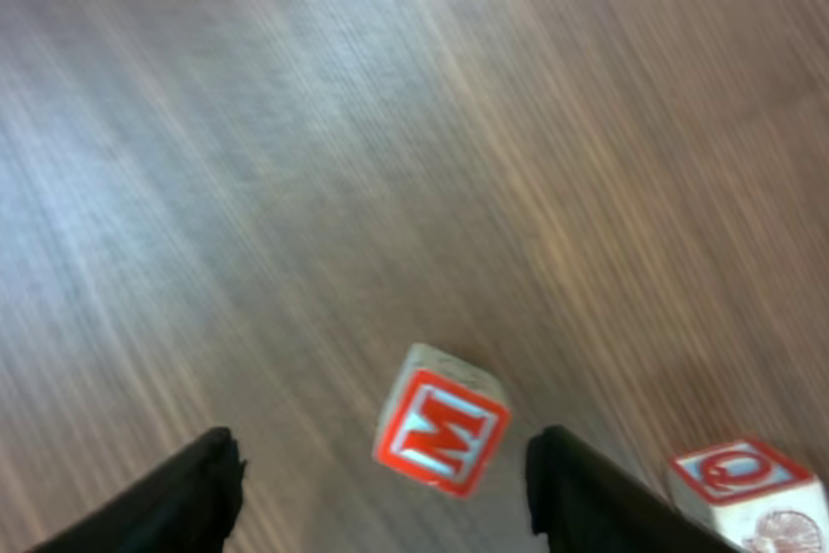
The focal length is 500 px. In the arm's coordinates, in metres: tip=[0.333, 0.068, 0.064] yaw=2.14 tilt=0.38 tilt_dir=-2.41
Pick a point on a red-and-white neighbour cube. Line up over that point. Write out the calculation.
Red-and-white neighbour cube: pixel (743, 489)
Where the gripper would land: (399, 384)
Gap right in the picture ≈ 0.099 m
Gap up in the picture ≈ -0.029 m
Picture right, in the arm's axes = (cos(yaw), sin(yaw)) = (cos(2.14), sin(2.14)) = (-0.539, 0.842)
Picture up, in the arm's axes = (-sin(yaw), cos(yaw)) = (-0.842, -0.539)
Move = gap right * picture right + gap up * picture up = 0.099 * (-0.539, 0.842) + (-0.029) * (-0.842, -0.539) = (-0.029, 0.099) m
Goal = tip + move = (0.333, 0.068) + (-0.029, 0.099) = (0.304, 0.167) m
Length of the move = sqrt((-0.029)^2 + 0.099^2) = 0.103 m
Already lined up (within 0.02 m)? 0.103 >= 0.02, so no
